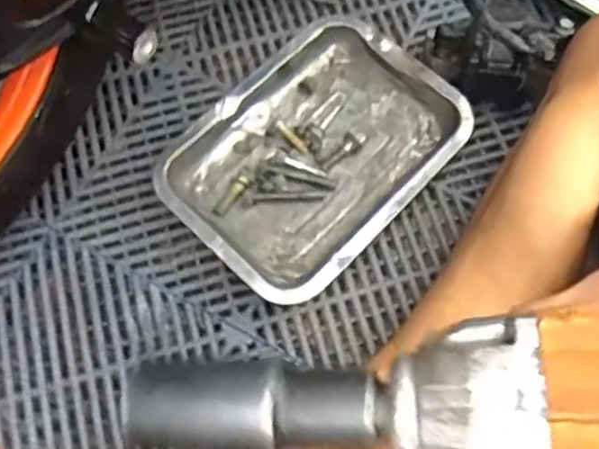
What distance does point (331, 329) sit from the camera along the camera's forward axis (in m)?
0.55

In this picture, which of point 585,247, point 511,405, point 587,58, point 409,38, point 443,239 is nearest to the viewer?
point 511,405

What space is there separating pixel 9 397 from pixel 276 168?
0.958ft

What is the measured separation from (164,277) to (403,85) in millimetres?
284

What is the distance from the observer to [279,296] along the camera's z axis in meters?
0.53

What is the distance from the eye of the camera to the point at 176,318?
0.57m

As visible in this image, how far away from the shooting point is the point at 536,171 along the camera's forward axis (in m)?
0.49

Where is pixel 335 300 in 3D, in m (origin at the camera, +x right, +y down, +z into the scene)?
(0.031, 0.065, 0.557)

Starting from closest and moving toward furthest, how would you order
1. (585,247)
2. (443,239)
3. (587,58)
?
(585,247)
(587,58)
(443,239)

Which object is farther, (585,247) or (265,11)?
(265,11)

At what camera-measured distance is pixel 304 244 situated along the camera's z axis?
1.890 feet

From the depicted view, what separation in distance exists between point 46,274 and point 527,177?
416 millimetres

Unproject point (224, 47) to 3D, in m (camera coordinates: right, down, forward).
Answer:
(-0.076, -0.180, 0.664)

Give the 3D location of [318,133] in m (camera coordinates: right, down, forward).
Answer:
(0.018, -0.085, 0.608)

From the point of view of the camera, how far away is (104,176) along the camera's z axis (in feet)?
2.03

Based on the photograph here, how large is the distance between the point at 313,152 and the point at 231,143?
0.254 feet

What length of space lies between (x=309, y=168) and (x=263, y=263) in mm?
97

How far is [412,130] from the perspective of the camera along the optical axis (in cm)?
61.2

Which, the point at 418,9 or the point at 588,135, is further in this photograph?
the point at 418,9

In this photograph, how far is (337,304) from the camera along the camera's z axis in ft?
1.83

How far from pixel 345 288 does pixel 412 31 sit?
278mm

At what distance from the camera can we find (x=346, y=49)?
64.0 centimetres

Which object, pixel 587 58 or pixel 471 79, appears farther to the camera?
pixel 471 79
